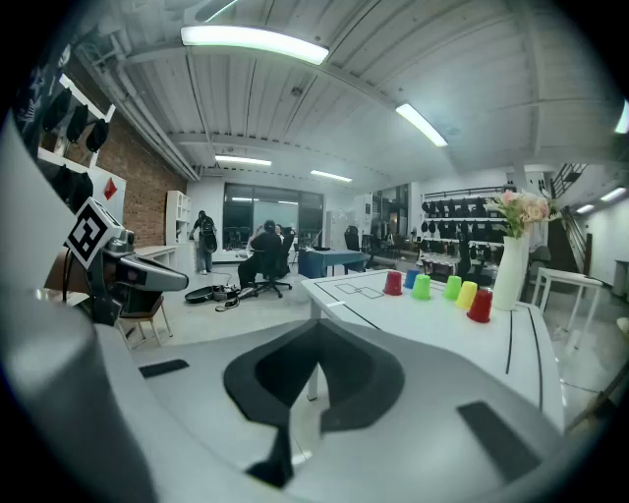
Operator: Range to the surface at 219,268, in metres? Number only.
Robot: 3.549
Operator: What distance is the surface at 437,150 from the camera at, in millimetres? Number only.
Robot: 2193
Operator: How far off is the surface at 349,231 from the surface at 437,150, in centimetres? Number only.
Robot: 252.7
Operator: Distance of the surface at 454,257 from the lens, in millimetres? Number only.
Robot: 2222
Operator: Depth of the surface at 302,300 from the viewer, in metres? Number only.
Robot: 2.193
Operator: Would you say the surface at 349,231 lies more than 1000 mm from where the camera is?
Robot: Yes.
